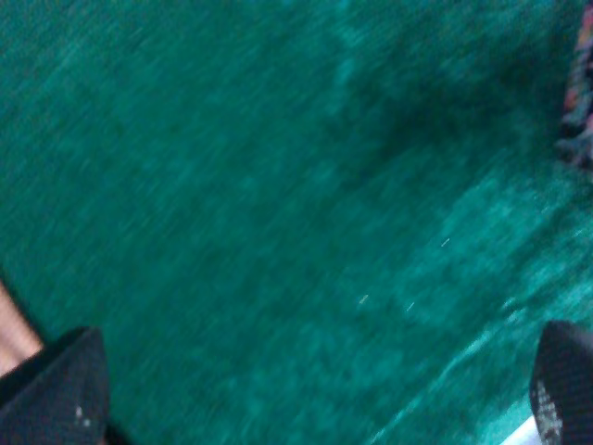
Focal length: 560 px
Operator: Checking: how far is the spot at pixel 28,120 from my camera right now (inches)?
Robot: ~10 inches
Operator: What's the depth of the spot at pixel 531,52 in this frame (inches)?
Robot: ~10 inches
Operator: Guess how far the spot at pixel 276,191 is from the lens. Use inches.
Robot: ~11 inches
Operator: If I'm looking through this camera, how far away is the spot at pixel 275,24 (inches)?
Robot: ~10 inches
